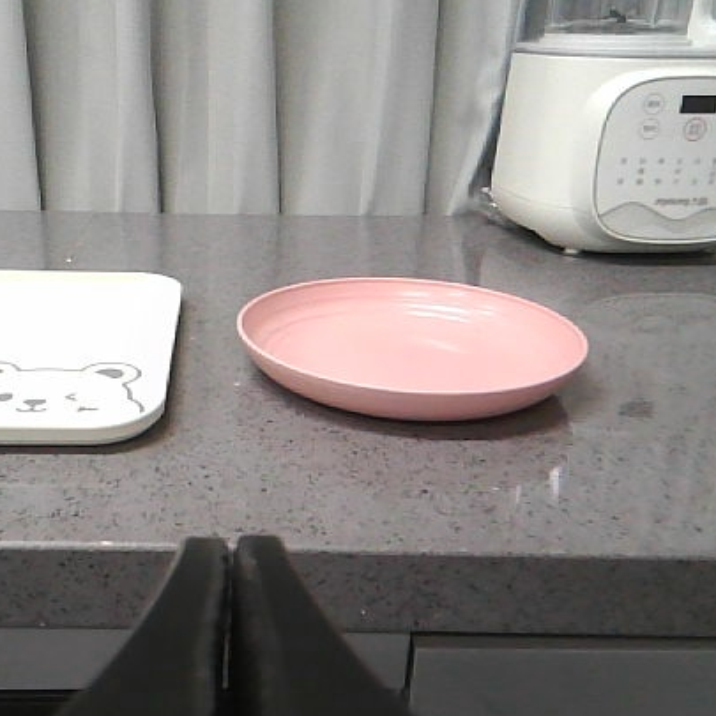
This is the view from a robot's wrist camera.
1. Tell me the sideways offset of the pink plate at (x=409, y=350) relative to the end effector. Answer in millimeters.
About 112 millimetres right.
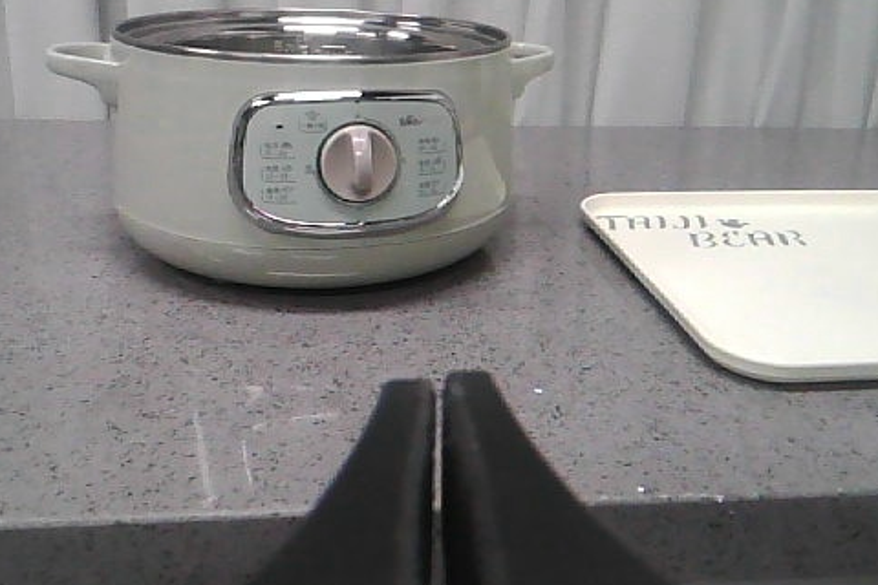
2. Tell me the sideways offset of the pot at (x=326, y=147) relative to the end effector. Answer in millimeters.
About 46 millimetres left.
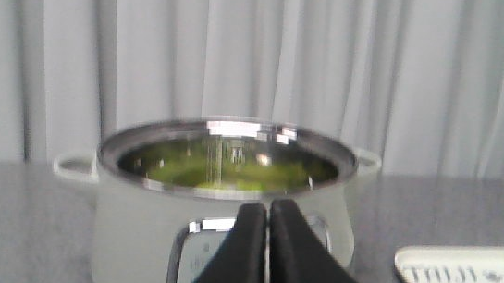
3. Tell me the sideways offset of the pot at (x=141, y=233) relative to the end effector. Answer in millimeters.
About 84 millimetres left.
